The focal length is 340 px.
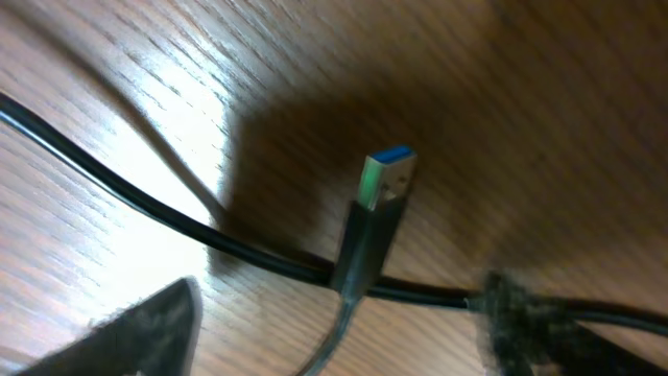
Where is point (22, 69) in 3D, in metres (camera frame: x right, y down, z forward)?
(-0.073, -0.028, 0.079)

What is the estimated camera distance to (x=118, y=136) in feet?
0.283

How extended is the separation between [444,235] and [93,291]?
114mm

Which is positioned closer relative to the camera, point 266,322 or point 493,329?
point 493,329

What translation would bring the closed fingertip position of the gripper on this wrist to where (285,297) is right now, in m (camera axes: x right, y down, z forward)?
(-0.015, 0.001, 0.015)

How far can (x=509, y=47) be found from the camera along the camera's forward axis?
0.074 m

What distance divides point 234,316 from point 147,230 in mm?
41

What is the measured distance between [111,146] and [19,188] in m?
0.033

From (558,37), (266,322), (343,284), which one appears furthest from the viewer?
(266,322)

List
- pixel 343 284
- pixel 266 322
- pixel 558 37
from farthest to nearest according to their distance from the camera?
1. pixel 266 322
2. pixel 343 284
3. pixel 558 37

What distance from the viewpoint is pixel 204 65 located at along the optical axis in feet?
0.255

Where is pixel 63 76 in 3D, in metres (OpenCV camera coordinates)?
(-0.064, -0.026, 0.080)

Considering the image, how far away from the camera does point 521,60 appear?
0.075 meters

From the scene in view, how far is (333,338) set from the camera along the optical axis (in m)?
0.118

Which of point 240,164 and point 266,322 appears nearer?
point 240,164

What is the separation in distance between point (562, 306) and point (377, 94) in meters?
0.093

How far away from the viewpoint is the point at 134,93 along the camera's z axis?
81mm

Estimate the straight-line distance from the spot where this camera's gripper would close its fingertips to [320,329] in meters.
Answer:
0.026

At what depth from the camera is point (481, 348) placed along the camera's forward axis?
118 mm

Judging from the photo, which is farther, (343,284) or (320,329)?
(320,329)

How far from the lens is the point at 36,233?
101 millimetres

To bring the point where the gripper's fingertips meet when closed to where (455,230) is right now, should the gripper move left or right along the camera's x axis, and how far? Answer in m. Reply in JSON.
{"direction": "right", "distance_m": 0.036}

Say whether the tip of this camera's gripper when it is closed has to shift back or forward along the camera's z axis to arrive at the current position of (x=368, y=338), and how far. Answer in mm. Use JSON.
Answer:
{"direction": "forward", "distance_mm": 23}

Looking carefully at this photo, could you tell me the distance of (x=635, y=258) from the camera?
0.325 feet

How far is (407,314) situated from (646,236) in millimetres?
72

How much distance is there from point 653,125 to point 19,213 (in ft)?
0.562

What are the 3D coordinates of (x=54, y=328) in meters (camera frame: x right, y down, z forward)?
(-0.099, 0.051, 0.120)
